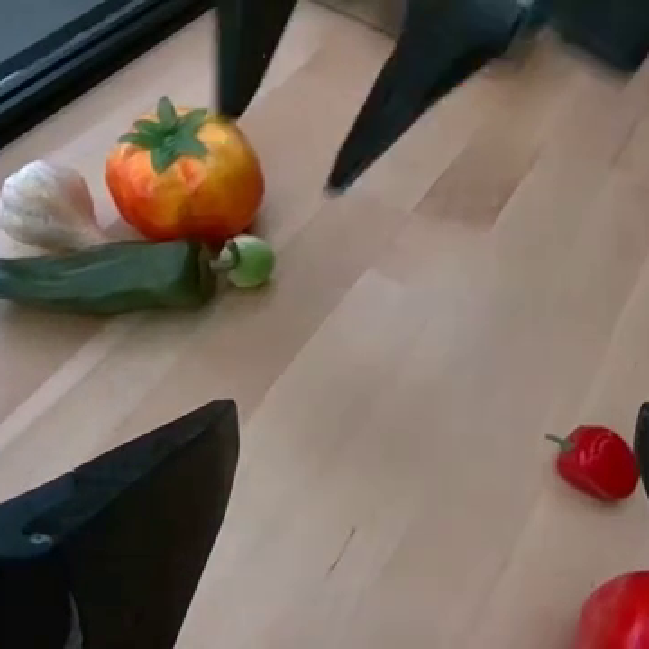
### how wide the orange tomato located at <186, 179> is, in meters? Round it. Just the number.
0.08

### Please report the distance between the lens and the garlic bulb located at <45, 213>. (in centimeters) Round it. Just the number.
30

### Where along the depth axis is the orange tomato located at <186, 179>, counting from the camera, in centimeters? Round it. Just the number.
29

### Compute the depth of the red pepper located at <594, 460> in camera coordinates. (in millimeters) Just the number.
269

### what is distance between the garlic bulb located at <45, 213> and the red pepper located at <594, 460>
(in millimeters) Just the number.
300

